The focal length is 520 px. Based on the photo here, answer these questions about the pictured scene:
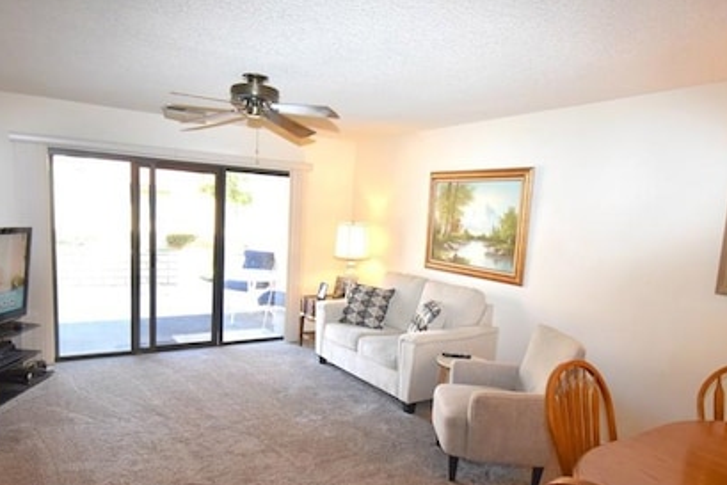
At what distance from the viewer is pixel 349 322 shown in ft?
16.4

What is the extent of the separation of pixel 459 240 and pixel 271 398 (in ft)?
7.31

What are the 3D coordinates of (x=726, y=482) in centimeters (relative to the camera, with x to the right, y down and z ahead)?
(115, 77, 167)

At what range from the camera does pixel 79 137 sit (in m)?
4.54

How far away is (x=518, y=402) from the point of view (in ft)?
9.36

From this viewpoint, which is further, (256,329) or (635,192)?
(256,329)

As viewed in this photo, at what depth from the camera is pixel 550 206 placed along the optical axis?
13.7 ft

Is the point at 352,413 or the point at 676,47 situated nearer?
the point at 676,47

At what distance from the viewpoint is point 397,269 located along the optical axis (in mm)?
5674

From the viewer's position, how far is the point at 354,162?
248 inches

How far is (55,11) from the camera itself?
7.90ft

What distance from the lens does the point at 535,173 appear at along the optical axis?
4289 mm

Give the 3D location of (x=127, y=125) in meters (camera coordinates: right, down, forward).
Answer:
(-2.18, -1.06, 4.80)

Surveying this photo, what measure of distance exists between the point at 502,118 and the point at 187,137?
2911mm

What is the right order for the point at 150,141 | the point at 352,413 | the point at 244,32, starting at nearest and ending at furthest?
the point at 244,32 < the point at 352,413 < the point at 150,141

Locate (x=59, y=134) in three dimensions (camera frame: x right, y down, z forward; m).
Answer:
(-2.63, -0.92, 4.47)

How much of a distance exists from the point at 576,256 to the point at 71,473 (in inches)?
142

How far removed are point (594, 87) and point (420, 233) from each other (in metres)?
2.26

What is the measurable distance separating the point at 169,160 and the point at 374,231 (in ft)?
7.53

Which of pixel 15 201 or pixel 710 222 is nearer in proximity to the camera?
pixel 710 222

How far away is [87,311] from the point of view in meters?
4.87

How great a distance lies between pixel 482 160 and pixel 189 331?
3.43 metres

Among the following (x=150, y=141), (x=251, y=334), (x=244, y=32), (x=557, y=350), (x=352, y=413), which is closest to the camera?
(x=244, y=32)
